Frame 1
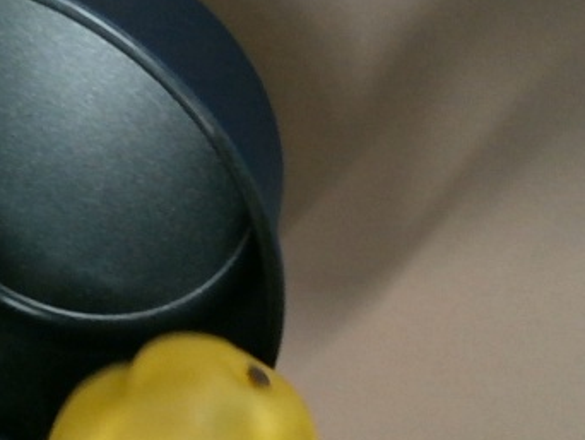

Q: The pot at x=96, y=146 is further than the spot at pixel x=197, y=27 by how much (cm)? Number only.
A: 4.6
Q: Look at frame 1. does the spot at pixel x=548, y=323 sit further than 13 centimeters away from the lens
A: Yes.
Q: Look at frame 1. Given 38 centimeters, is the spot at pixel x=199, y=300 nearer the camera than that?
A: Yes.
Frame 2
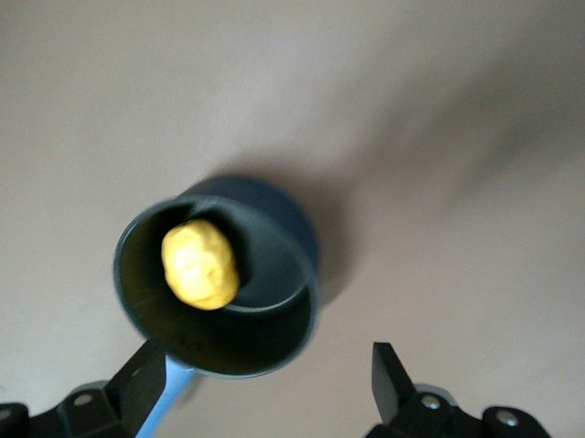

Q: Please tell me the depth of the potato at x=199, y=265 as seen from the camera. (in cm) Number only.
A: 29.6
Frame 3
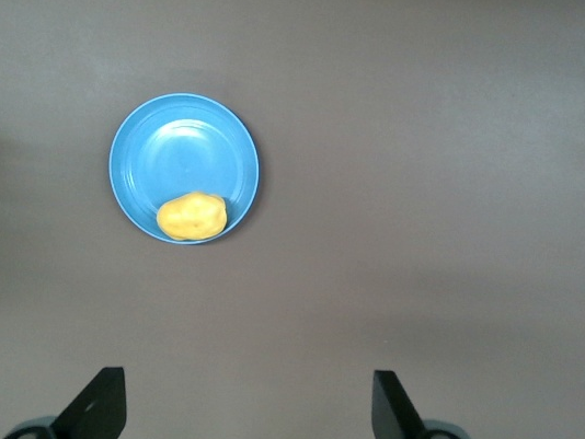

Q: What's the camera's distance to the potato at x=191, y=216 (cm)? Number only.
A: 53.9
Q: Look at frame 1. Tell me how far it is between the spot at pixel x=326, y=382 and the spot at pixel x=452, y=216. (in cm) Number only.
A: 9.3
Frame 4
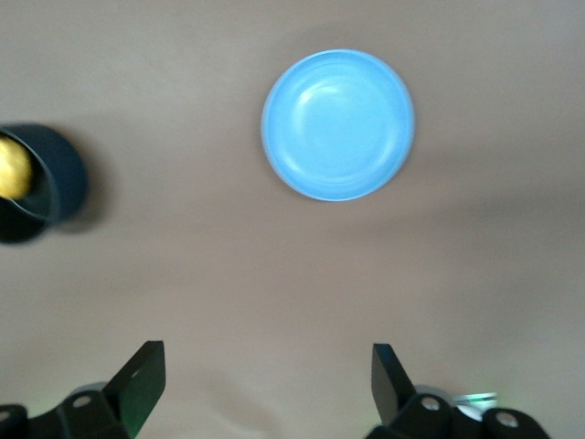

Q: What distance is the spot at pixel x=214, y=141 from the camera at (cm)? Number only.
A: 51.6
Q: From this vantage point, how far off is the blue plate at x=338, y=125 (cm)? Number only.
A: 49.3
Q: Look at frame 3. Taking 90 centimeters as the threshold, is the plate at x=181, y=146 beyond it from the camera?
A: No.
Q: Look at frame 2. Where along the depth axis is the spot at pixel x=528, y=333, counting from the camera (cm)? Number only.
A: 34.2
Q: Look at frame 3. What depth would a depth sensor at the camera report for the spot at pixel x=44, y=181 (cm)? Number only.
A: 57.9
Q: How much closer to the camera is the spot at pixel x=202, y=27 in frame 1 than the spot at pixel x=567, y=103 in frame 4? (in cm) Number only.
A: 27.0
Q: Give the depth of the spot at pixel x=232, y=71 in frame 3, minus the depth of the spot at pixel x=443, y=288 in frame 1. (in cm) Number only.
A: 30.5
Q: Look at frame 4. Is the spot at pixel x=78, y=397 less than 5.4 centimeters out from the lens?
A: No.
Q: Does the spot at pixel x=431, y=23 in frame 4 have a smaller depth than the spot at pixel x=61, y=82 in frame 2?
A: No.
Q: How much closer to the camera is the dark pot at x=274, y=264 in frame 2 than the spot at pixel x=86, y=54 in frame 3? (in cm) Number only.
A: 20.2
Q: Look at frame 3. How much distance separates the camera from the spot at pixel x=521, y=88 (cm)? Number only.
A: 57.8
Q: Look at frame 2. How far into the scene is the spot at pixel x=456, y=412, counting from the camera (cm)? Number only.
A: 10.3
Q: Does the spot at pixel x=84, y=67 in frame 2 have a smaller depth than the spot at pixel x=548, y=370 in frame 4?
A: Yes.
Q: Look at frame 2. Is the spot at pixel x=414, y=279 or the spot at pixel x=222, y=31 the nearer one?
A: spot at pixel x=222, y=31
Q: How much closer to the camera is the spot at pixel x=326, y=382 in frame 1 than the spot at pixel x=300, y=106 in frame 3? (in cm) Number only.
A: 28.7
